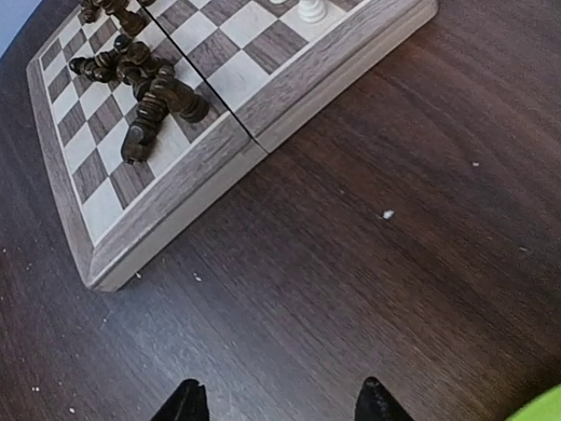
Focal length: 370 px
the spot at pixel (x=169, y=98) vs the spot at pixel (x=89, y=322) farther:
The spot at pixel (x=89, y=322).
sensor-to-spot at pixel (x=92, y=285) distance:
204 mm.
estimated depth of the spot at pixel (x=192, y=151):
197 mm.
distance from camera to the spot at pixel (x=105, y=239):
206 mm.
